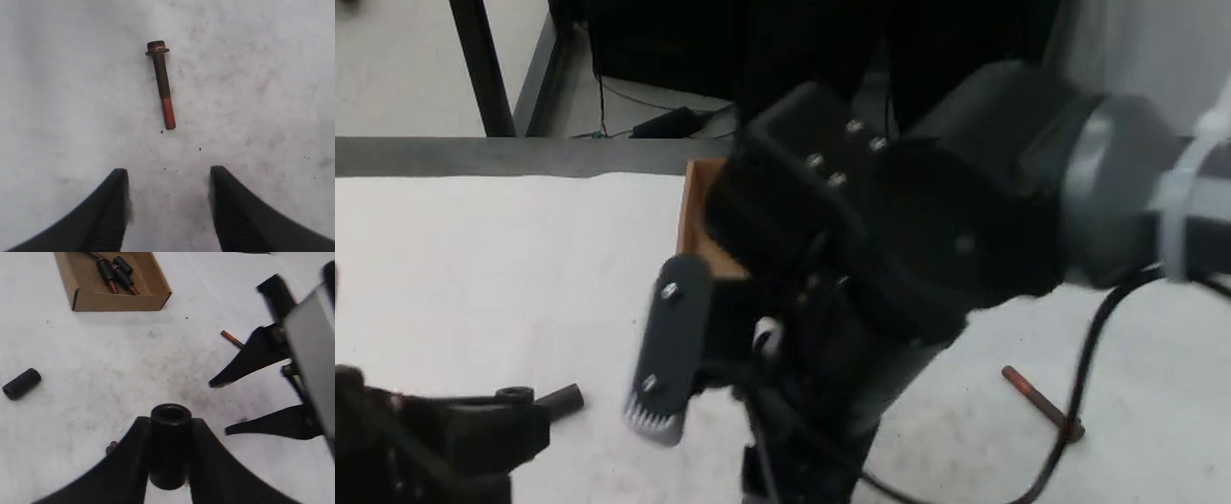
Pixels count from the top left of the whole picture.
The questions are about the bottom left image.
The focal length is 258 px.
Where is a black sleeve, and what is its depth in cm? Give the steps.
Pixel: (168, 459)
Edge pixels: (169, 490), (172, 403)
Size in pixels = sqrt((172 - 169)**2 + (490 - 403)**2) = 87 px
Real size ~ 3.7 cm
Depth = focal length * real size / size in pixels = 258 * 3.7 / 87 = 11.0 cm
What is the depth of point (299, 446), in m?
0.403
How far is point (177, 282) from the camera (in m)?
0.510
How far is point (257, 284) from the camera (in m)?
0.662
